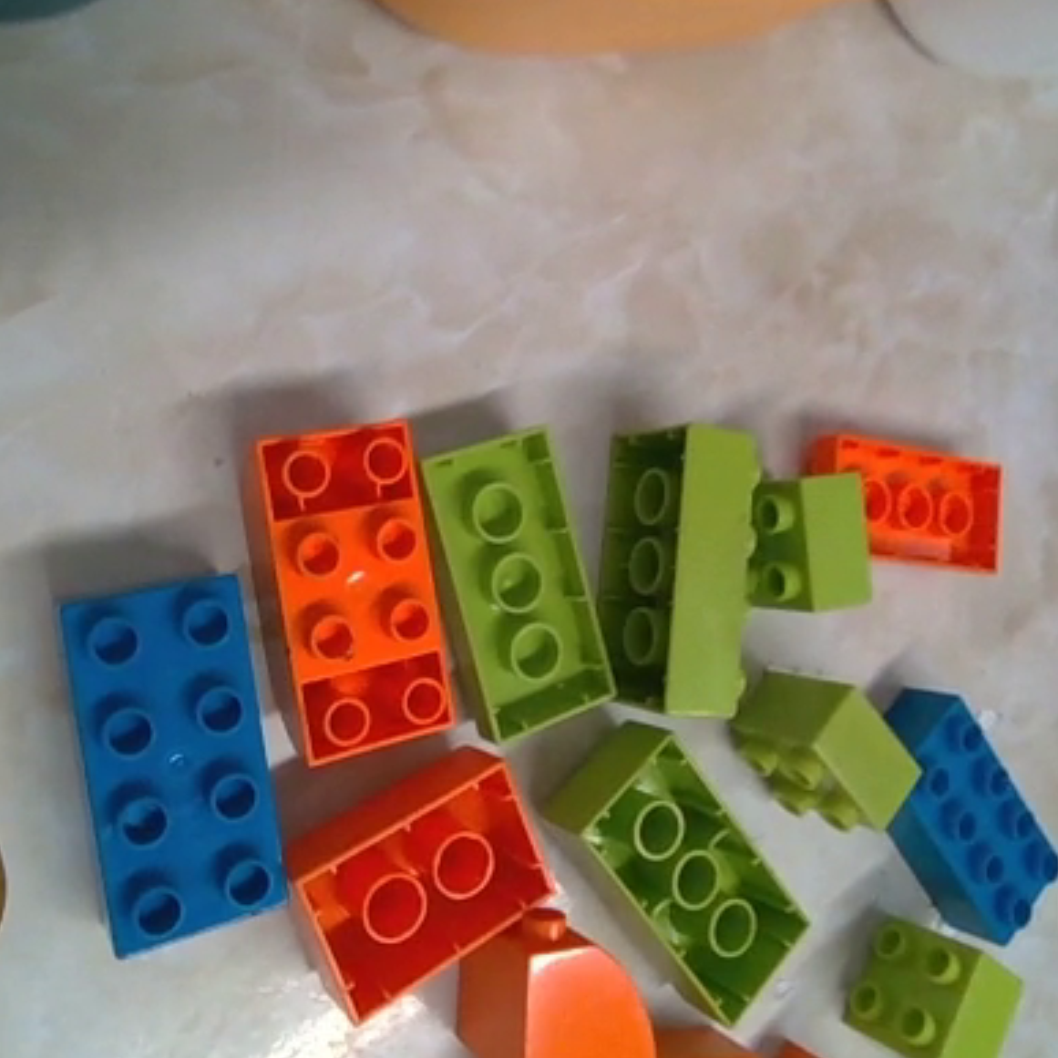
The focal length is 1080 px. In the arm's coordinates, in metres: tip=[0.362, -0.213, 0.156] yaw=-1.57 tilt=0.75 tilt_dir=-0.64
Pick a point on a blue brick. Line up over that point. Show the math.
Blue brick: pixel (176, 772)
Going straight down, the gripper lands at: (221, 717)
Gap right in the image ≈ -0.007 m
Gap up in the image ≈ -0.010 m
Image right, in the arm's axes = (cos(yaw), sin(yaw)) = (cos(-1.57), sin(-1.57)) = (0.001, -1.000)
Image up, in the arm's axes = (-sin(yaw), cos(yaw)) = (1.000, 0.001)
Move = gap right · image right + gap up · image up = -0.007 · (0.001, -1.000) + (-0.010) · (1.000, 0.001) = (-0.010, 0.007) m
New position = tip + move = (0.362, -0.213) + (-0.010, 0.007) = (0.352, -0.206) m
Length of the move = √((-0.010)² + 0.007²) = 0.012 m
Lined up already (within 0.02 m)? 0.012 < 0.02, so yes
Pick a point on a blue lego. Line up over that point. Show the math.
Blue lego: pixel (966, 832)
Going straight down, the gripper lands at: (221, 717)
Gap right in the image ≈ 0.197 m
Gap up in the image ≈ -0.040 m
Image right, in the arm's axes = (cos(yaw), sin(yaw)) = (cos(-1.57), sin(-1.57)) = (0.001, -1.000)
Image up, in the arm's axes = (-sin(yaw), cos(yaw)) = (1.000, 0.001)
Move = gap right · image right + gap up · image up = 0.197 · (0.001, -1.000) + (-0.040) · (1.000, 0.001) = (-0.040, -0.197) m
New position = tip + move = (0.362, -0.213) + (-0.040, -0.197) = (0.322, -0.410) m
Length of the move = √((-0.040)² + (-0.197)²) = 0.201 m
Lined up already (within 0.02 m)? 0.201 ≥ 0.02, so no
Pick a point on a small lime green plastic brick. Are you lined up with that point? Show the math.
Small lime green plastic brick: pixel (821, 744)
Going straight down, the gripper lands at: (221, 717)
Gap right in the image ≈ 0.135 m
Gap up in the image ≈ -0.012 m
Image right, in the arm's axes = (cos(yaw), sin(yaw)) = (cos(-1.57), sin(-1.57)) = (0.001, -1.000)
Image up, in the arm's axes = (-sin(yaw), cos(yaw)) = (1.000, 0.001)
Move = gap right · image right + gap up · image up = 0.135 · (0.001, -1.000) + (-0.012) · (1.000, 0.001) = (-0.012, -0.135) m
New position = tip + move = (0.362, -0.213) + (-0.012, -0.135) = (0.350, -0.348) m
Length of the move = √((-0.012)² + (-0.135)²) = 0.136 m
Lined up (within 0.02 m)? 0.136 ≥ 0.02, so no
